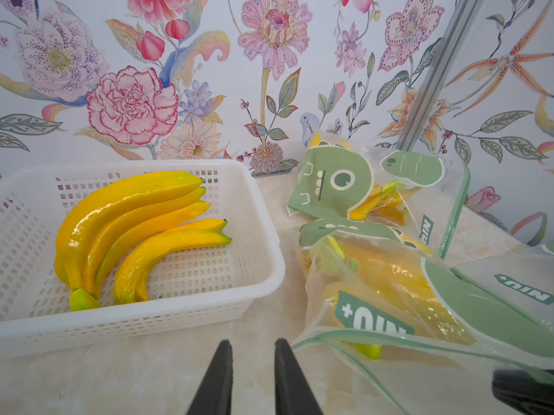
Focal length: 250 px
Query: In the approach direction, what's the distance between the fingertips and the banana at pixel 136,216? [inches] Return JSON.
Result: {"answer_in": 8.9}
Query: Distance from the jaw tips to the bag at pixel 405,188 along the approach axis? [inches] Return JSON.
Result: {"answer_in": 13.1}
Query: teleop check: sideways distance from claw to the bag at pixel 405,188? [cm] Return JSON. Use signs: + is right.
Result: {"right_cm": 25.9}
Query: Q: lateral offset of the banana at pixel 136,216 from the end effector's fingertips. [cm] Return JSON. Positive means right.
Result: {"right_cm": -15.5}
